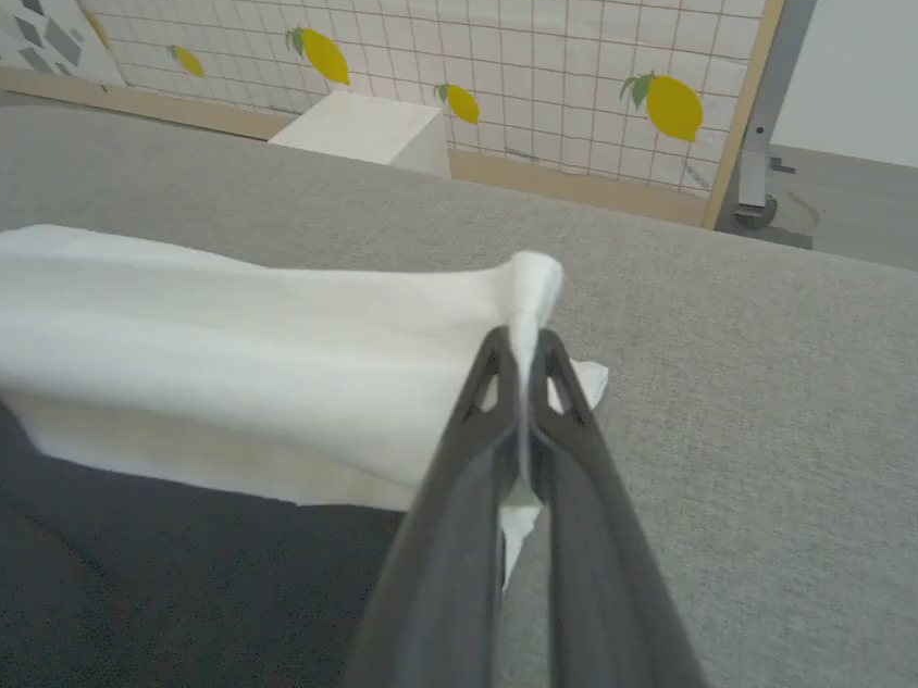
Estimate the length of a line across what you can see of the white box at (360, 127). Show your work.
Physical size ≈ 24.8 cm
Edge pixels: (300, 116), (445, 143)
Size in pixels = √((445 - 300)² + (143 - 116)²) = 147 px
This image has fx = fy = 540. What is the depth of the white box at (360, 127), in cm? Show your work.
Distance from the camera = focal length · physical size / size in pixels = 540 · 24.8 / 147 = 91.1 cm
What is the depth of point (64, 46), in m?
1.148
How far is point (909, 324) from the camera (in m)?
0.272
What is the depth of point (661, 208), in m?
0.854
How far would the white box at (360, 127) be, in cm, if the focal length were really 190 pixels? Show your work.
Distance from the camera = focal length · physical size / size in pixels = 190 · 24.8 / 147 = 32.1 cm
